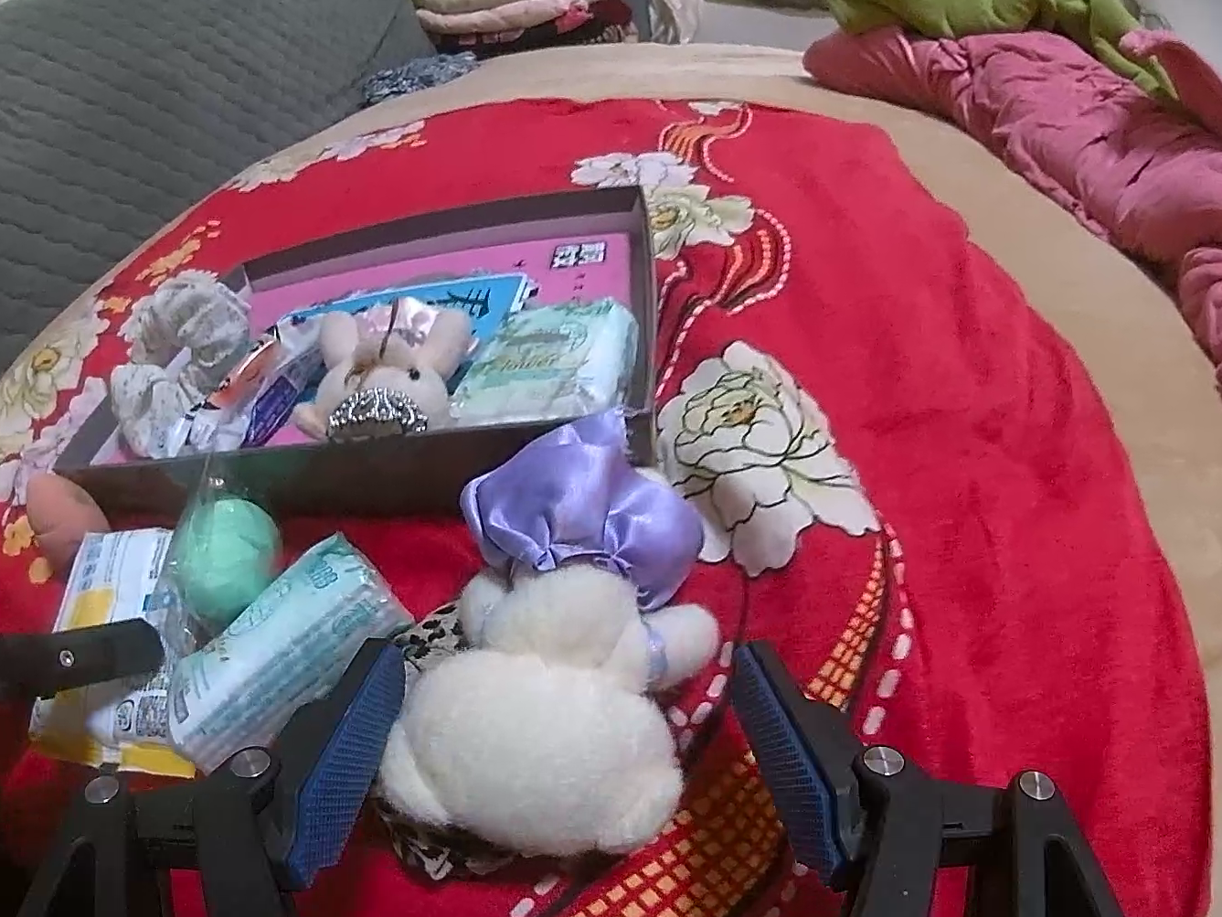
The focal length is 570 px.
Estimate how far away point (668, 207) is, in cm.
34.7
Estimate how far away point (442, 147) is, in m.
0.508
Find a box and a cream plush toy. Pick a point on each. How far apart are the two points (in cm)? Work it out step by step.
Box: pixel (381, 476), depth ~ 17.6 cm
Cream plush toy: pixel (534, 741), depth ~ 9.4 cm
Gap in the image plane ~ 7.4 cm
Depth gap = 17.6 - 9.4 = 8.2 cm
Straight-line distance = sqrt(gap in the image plane**2 + depth gap**2) = sqrt(7.4**2 + 8.2**2) = 11.0 cm
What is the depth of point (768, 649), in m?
0.104
